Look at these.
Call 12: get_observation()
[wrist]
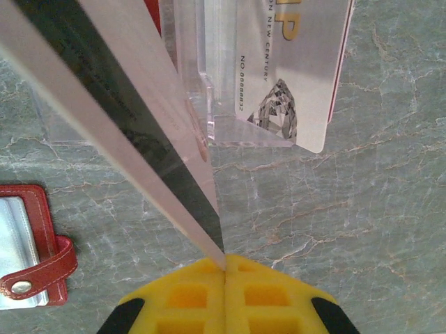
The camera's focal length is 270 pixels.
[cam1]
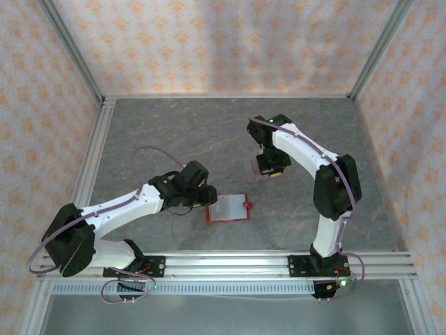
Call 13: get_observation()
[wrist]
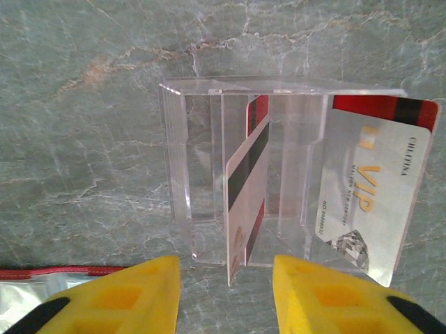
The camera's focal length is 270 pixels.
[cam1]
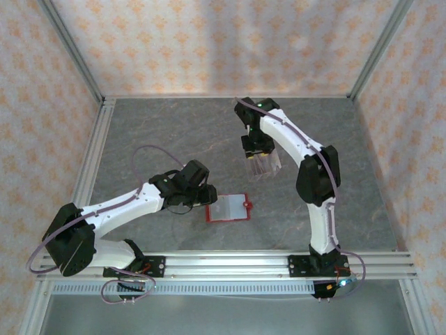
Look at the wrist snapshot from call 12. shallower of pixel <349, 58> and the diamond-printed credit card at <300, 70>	diamond-printed credit card at <300, 70>
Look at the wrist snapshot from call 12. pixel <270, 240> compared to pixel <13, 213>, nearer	pixel <13, 213>
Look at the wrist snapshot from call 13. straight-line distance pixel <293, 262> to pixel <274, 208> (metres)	0.125
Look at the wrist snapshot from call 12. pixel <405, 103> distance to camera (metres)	0.186
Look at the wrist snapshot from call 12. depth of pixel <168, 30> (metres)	0.137
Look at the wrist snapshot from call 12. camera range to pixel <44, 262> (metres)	0.167
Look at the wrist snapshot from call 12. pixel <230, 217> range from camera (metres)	0.205
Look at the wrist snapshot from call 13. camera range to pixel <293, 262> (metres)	0.083
